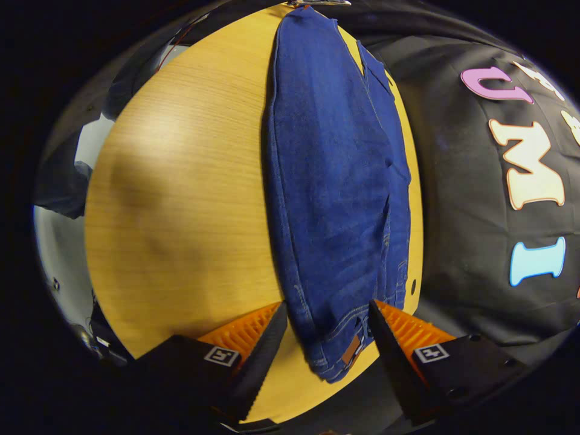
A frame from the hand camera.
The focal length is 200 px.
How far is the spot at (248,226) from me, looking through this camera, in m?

0.121m

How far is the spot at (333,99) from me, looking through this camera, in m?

0.182m

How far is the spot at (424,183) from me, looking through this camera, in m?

0.542m

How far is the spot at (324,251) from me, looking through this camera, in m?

0.160m

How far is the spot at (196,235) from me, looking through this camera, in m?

0.099m

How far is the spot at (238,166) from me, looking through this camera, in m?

0.117m

